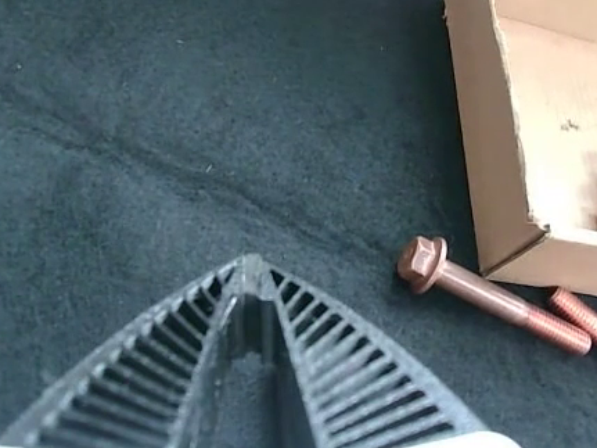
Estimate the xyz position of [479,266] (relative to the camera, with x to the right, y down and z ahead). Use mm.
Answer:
(64, 15, 224)

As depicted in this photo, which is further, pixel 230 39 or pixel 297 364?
pixel 230 39

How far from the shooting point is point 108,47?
223 millimetres

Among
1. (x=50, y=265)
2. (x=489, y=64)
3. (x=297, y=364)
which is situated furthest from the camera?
(x=489, y=64)

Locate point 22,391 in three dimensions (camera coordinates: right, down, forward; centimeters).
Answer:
(-7.0, 4.2, 16.6)

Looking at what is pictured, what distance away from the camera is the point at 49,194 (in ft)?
0.629

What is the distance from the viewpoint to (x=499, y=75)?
22.6cm

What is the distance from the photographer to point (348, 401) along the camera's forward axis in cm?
9.1

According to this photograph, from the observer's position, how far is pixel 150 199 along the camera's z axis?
0.201 m

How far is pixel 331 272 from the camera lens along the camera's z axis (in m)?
0.208

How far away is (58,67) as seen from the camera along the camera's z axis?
21.3cm

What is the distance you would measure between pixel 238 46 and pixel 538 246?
132mm

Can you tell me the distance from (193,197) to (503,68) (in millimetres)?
120

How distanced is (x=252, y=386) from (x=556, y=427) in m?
0.101

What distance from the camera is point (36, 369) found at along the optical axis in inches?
6.65

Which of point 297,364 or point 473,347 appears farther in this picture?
point 473,347

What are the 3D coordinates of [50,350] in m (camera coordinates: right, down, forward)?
(-0.066, 0.033, 0.172)

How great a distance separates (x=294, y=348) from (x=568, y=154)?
0.210 meters

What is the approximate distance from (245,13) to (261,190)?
0.083 m

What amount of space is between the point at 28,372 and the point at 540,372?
15.9cm

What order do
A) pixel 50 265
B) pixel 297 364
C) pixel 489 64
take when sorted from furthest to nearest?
pixel 489 64, pixel 50 265, pixel 297 364

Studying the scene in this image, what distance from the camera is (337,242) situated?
214mm
